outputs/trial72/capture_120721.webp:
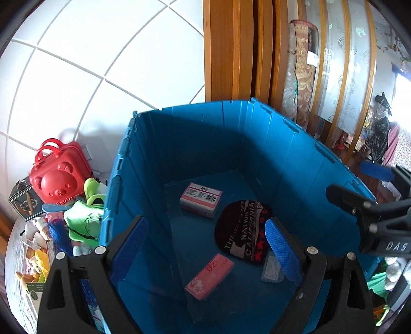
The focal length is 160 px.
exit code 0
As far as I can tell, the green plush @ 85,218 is 34.7 cm from the camera.
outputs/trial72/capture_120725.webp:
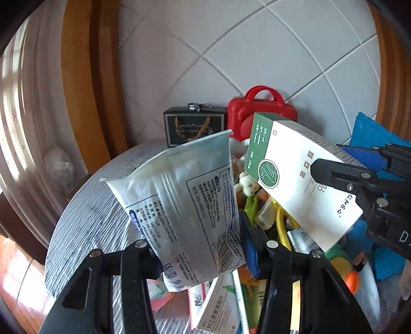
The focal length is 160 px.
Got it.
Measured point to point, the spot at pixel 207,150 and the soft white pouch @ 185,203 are 2.8 cm apart.
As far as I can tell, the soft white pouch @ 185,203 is 7.4 cm from the camera.
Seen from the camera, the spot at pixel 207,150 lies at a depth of 7.6 cm.
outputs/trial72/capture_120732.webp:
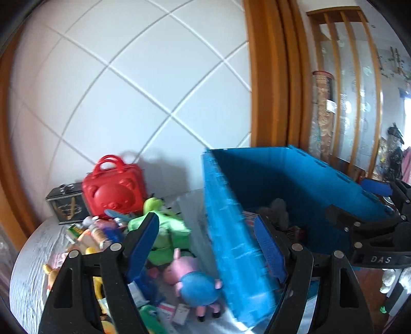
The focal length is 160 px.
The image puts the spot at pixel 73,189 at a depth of 55.6 cm.
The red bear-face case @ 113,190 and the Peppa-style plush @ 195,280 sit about 47.6 cm from each other.
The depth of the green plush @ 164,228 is 47.4 cm.
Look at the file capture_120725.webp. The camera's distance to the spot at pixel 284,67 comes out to 52.6 cm.
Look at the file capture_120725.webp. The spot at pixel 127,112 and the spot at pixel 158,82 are 25.3 cm apart.
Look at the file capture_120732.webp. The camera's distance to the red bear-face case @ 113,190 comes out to 57.5 cm.
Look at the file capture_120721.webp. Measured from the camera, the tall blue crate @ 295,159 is 33.6 cm away.
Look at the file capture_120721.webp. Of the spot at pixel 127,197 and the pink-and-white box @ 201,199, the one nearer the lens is the spot at pixel 127,197.
